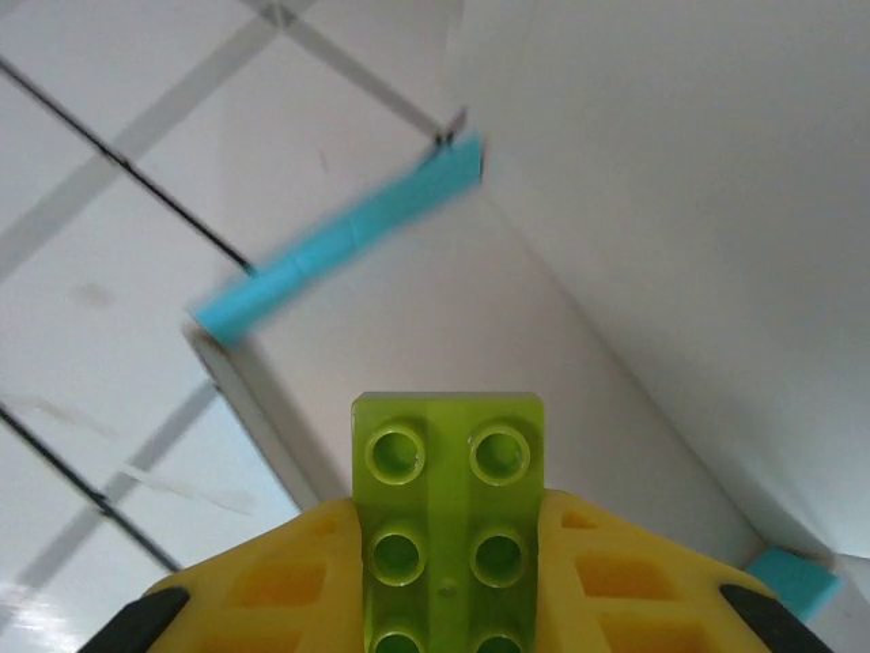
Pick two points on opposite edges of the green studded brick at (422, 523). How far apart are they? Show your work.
Physical size ≈ 2.7 cm
Endpoints: (359, 523), (537, 523)
Size in pixels = 537 - 359 = 178 px
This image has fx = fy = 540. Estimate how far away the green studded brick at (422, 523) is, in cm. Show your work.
Depth = focal length × physical size / size in pixels = 540 × 2.7 / 178 = 8.2 cm
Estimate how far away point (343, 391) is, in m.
0.211
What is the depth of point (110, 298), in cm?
21.3
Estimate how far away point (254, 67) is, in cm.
24.5
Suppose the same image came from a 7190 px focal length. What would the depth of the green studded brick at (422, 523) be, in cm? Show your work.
Depth = focal length × physical size / size in pixels = 7190 × 2.7 / 178 = 109.1 cm
